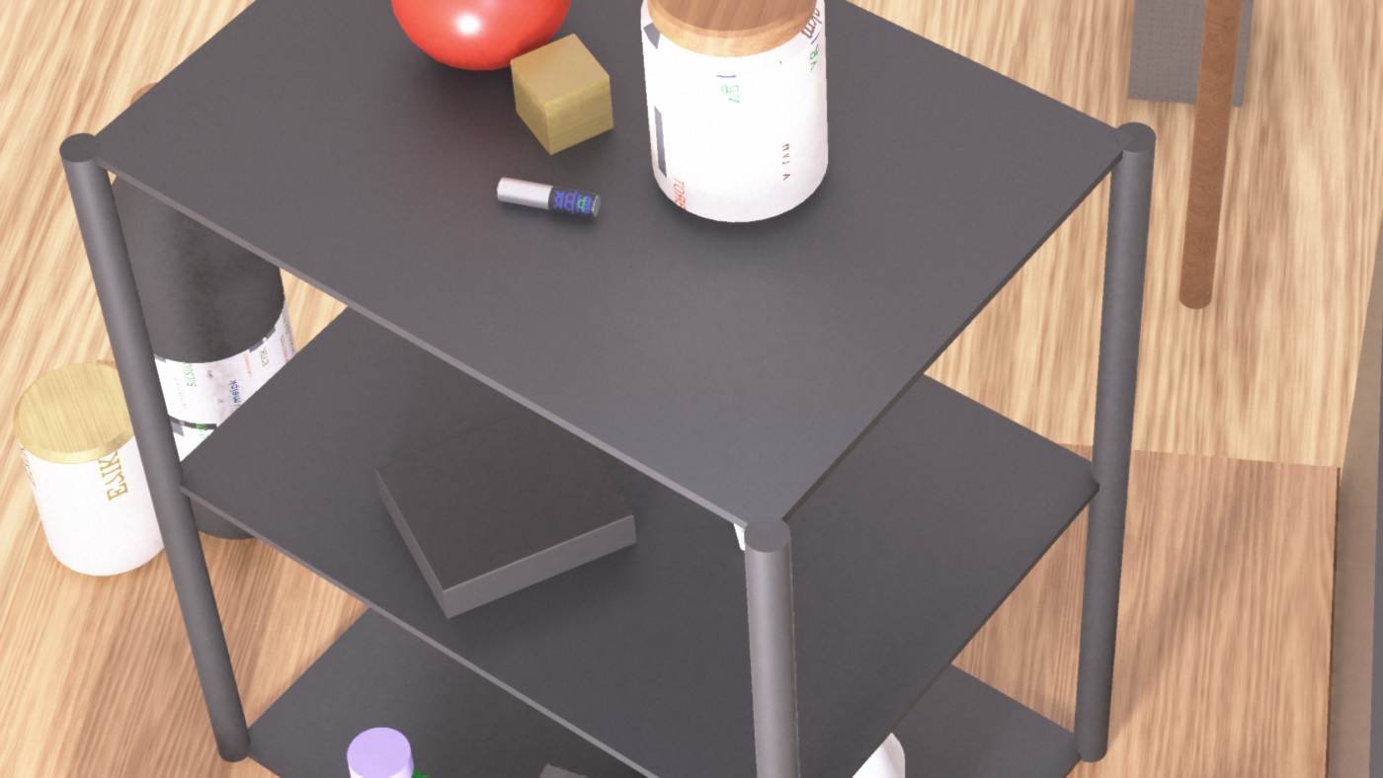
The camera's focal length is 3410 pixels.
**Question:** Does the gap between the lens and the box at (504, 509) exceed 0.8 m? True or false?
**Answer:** true

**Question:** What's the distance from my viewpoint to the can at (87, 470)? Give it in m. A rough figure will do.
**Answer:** Its depth is about 1.9 m.

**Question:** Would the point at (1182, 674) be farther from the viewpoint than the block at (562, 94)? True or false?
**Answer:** true

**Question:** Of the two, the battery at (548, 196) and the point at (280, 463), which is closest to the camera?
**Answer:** Looks like the battery at (548, 196).

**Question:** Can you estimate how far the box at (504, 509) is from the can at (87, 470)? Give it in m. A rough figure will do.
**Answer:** The distance is about 0.3 m.

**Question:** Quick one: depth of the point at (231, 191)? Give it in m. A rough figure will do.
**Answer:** I'd estimate 1.5 m.

